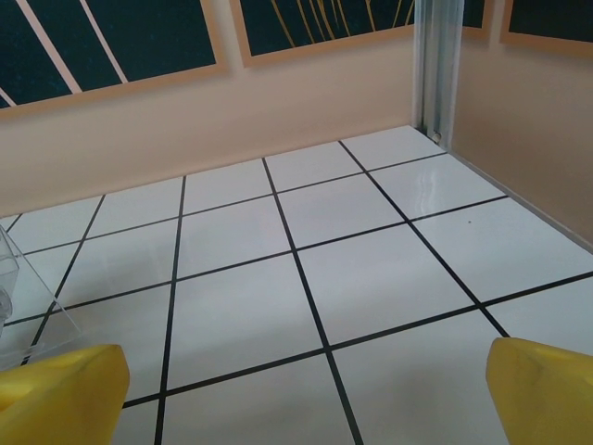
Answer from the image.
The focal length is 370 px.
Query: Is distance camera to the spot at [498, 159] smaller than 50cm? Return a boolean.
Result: True
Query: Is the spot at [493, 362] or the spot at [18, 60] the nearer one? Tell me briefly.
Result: It looks like the spot at [493, 362] is nearer.
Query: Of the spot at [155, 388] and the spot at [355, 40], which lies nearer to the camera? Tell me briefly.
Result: That would be the spot at [155, 388].
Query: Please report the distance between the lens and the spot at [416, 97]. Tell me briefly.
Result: It's about 49.4cm away.
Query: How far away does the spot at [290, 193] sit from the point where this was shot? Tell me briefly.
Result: Its depth is about 38.1cm.
